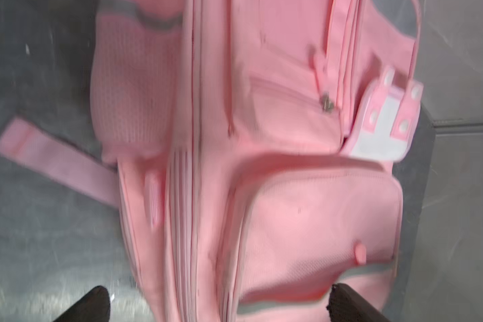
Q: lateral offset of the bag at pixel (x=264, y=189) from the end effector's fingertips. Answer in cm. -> 3.2 to the right
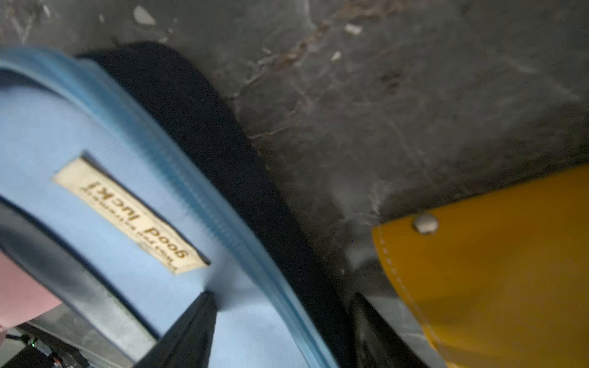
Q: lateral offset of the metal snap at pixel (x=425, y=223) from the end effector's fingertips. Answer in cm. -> 4.4 to the right
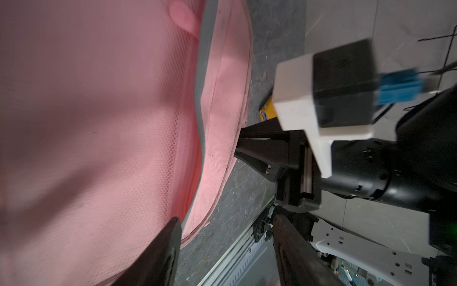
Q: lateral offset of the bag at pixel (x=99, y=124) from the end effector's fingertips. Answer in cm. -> 7.2 to the left
